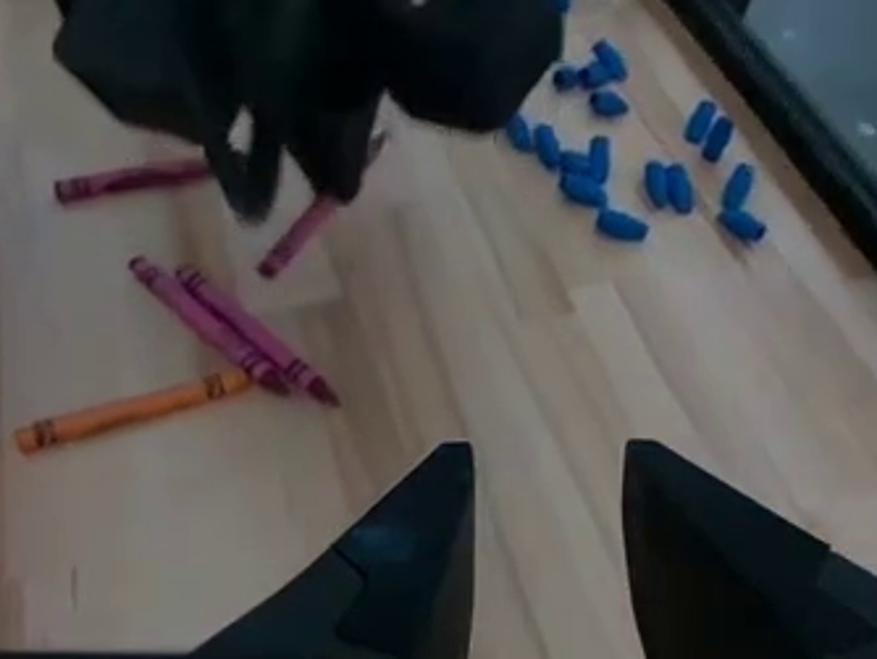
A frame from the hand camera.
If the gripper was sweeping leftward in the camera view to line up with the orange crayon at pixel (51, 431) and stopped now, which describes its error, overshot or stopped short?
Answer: stopped short
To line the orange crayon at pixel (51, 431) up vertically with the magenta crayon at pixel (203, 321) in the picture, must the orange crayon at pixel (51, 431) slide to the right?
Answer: yes
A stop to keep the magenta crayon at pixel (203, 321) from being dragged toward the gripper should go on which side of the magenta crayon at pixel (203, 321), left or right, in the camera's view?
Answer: right
